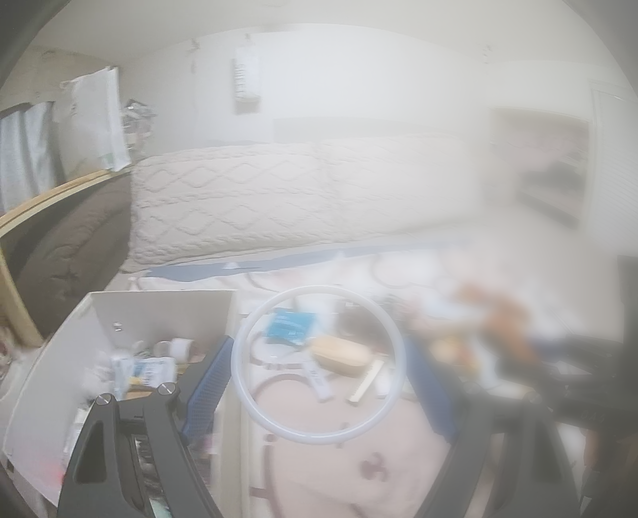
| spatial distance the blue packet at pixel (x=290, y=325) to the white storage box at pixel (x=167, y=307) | 187 mm. |
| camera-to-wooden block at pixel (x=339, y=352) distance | 322 mm. |
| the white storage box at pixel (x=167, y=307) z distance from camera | 297 mm. |
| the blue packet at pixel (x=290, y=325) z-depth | 368 mm. |
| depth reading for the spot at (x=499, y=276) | 483 mm. |
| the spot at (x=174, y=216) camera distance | 604 mm. |
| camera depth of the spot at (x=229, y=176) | 662 mm. |
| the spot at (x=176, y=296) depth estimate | 293 mm. |
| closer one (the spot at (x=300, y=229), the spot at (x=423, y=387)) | The spot at (x=423, y=387). |
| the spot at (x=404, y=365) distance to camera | 101 mm. |
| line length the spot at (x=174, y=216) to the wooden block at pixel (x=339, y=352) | 585 mm. |
